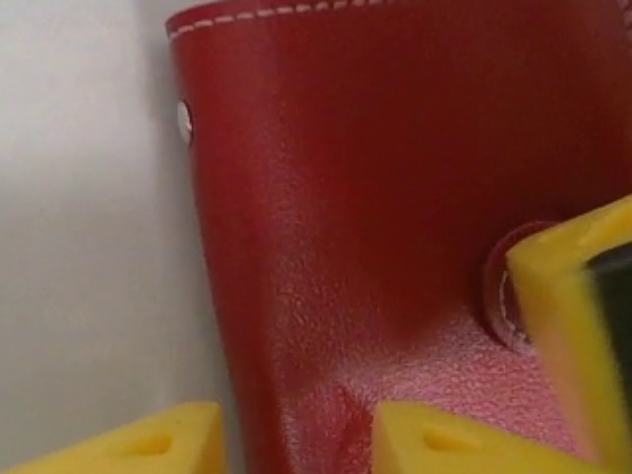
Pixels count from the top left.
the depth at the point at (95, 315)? Approximately 0.113 metres
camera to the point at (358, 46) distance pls Approximately 0.114 metres
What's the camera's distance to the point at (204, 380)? Approximately 0.120 metres
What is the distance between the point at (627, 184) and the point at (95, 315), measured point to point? Approximately 0.087 metres
